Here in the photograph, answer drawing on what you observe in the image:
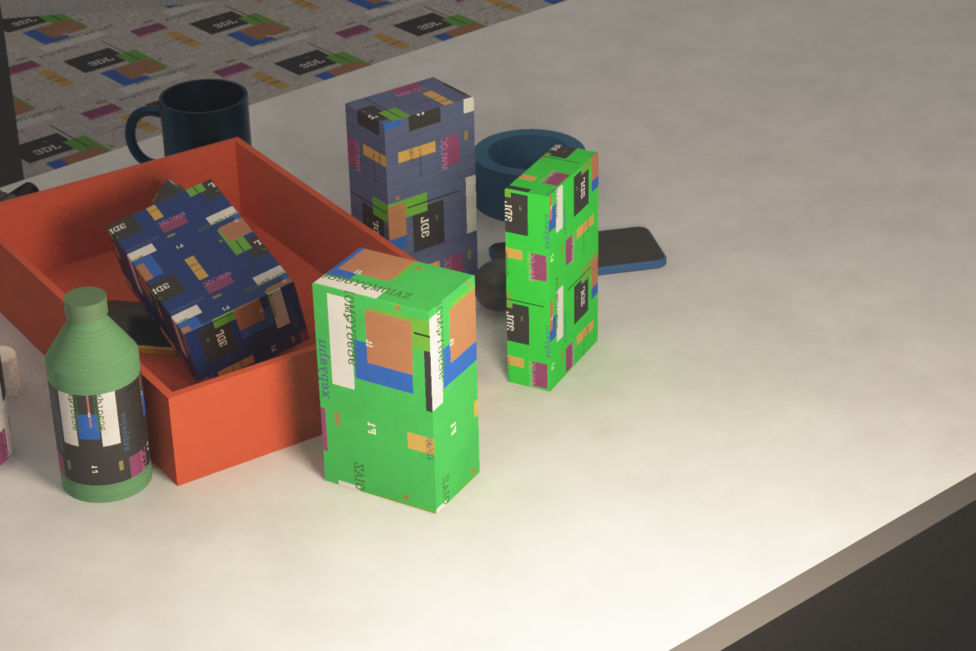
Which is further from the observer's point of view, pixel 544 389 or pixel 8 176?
pixel 8 176

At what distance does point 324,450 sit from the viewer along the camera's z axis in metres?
1.585

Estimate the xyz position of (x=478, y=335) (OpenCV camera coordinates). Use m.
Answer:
(-0.008, 0.008, 1.786)

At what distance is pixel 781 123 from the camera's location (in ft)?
7.052

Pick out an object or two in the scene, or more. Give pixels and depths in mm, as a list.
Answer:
- box (398, 378): 1517 mm

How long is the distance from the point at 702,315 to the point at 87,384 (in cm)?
53.9

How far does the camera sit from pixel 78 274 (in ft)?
6.197

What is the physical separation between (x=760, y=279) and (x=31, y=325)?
2.012 feet

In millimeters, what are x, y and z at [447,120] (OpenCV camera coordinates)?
(-33, -169, 1796)

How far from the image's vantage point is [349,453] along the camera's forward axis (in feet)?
5.163

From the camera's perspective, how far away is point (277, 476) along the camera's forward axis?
1605 millimetres

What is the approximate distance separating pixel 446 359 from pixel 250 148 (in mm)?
497

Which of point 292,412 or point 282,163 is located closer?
point 292,412

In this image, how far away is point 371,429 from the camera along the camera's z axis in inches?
61.10

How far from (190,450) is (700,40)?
966 mm

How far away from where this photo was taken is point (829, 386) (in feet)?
5.586

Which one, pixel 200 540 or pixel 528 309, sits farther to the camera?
pixel 528 309

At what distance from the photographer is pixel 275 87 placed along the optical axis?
441.6 cm
